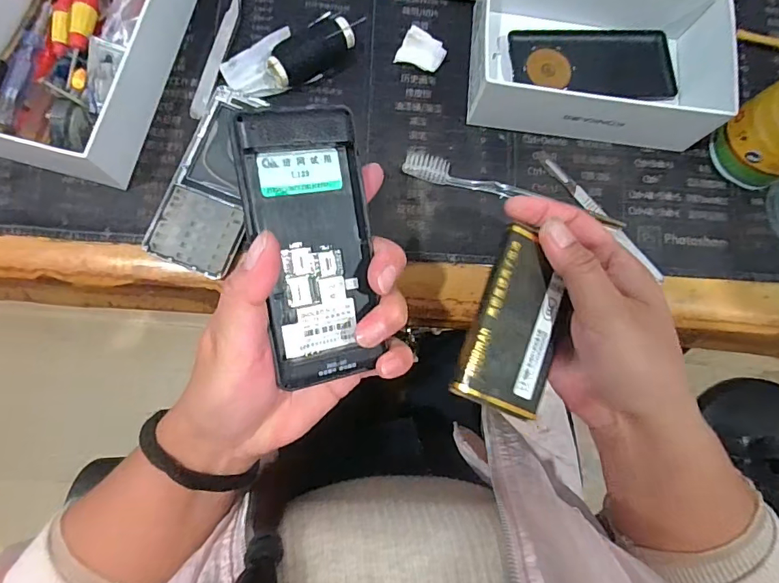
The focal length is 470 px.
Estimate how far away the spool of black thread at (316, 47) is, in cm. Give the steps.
Edges: (273, 77), (352, 27)
Actual size across the view ≈ 6.7 cm
Size in the image = √((352 - 273)² + (77 - 27)²) = 93 px
Distance = focal length · actual size / size in the image = 470 · 6.7 / 93 = 33.9 cm
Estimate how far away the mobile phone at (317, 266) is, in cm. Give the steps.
Edges: (287, 108), (334, 380)
Actual size across the view ≈ 13.3 cm
Size in the image = √((334 - 287)² + (380 - 108)²) = 276 px
Distance = focal length · actual size / size in the image = 470 · 13.3 / 276 = 22.6 cm
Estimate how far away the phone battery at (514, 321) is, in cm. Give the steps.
Edges: (534, 228), (480, 402)
Actual size across the view ≈ 9.8 cm
Size in the image = √((534 - 480)² + (402 - 228)²) = 182 px
Distance = focal length · actual size / size in the image = 470 · 9.8 / 182 = 25.3 cm
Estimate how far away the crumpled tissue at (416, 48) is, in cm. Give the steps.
Edges: (401, 42), (441, 63)
Actual size across the view ≈ 3.4 cm
Size in the image = √((441 - 401)² + (63 - 42)²) = 45 px
Distance = focal length · actual size / size in the image = 470 · 3.4 / 45 = 35.5 cm
